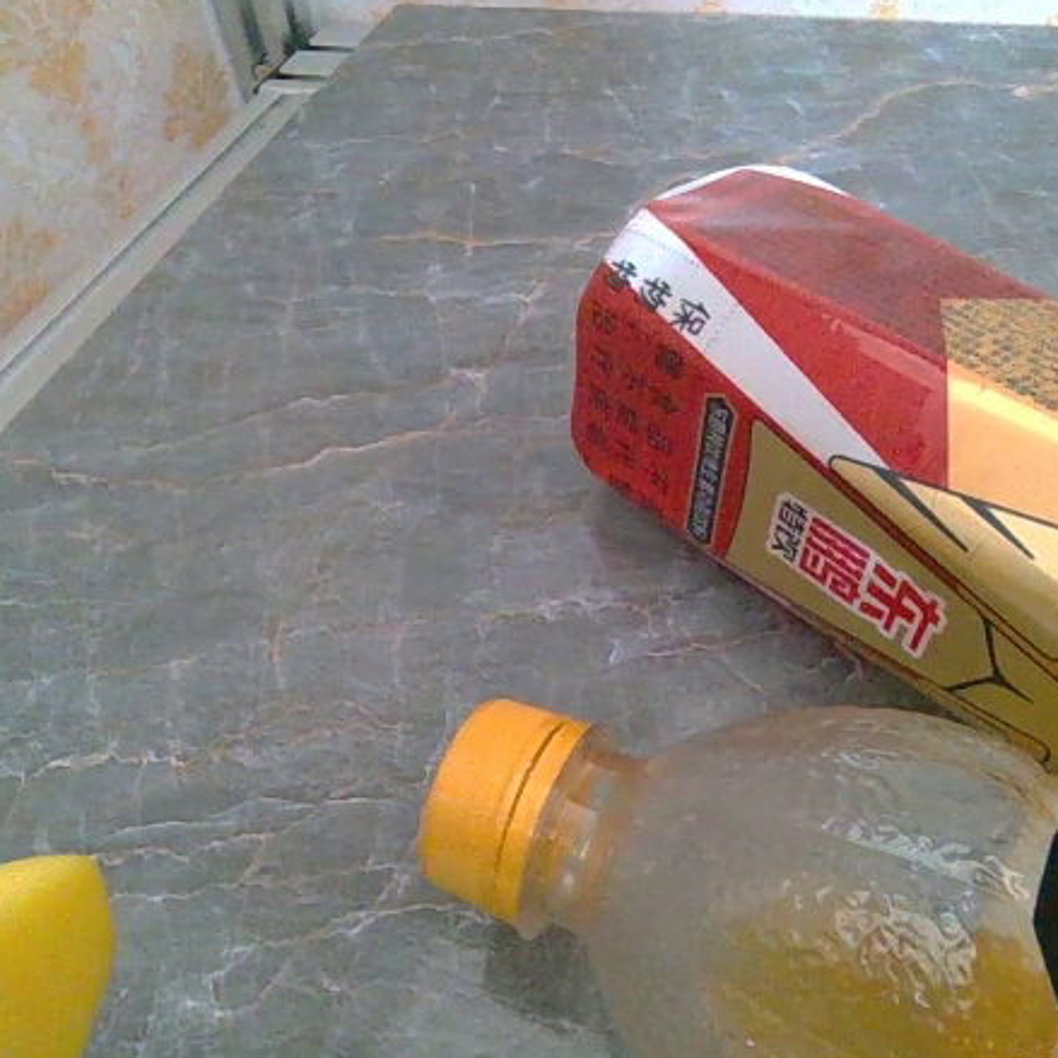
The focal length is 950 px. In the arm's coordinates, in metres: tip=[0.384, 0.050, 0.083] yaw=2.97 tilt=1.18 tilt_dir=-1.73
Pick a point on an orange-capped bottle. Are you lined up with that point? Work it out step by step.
Orange-capped bottle: at (765, 890)
Where the gripper would land if it went straight down: (587, 998)
Offset right in the picture: about 0.022 m
Offset up in the picture: about 0.006 m
Picture right, in the arm's axes = (cos(yaw), sin(yaw)) = (cos(2.97), sin(2.97)) = (-0.985, 0.171)
Picture up, in the arm's axes = (-sin(yaw), cos(yaw)) = (-0.171, -0.985)
Move = offset right * picture right + offset up * picture up = 0.022 * (-0.985, 0.171) + 0.006 * (-0.171, -0.985) = (-0.023, -0.002) m
Target = tip + move = (0.384, 0.050) + (-0.023, -0.002) = (0.361, 0.048) m
Distance to move = sqrt((-0.023)^2 + (-0.002)^2) = 0.023 m
Lined up (within 0.02 m)? 0.023 >= 0.02, so no
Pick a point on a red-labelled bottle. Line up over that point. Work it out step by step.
Red-labelled bottle: at (837, 914)
Where the gripper would land if it went straight down: (587, 998)
Offset right in the picture: about 0.029 m
Offset up in the picture: about 0.002 m
Picture right, in the arm's axes = (cos(yaw), sin(yaw)) = (cos(2.97), sin(2.97)) = (-0.985, 0.171)
Picture up, in the arm's axes = (-sin(yaw), cos(yaw)) = (-0.171, -0.985)
Move = offset right * picture right + offset up * picture up = 0.029 * (-0.985, 0.171) + 0.002 * (-0.171, -0.985) = (-0.029, 0.003) m
Target = tip + move = (0.384, 0.050) + (-0.029, 0.003) = (0.355, 0.053) m
Distance to move = sqrt((-0.029)^2 + 0.003^2) = 0.029 m
Lined up already (within 0.02 m)? 0.029 >= 0.02, so no
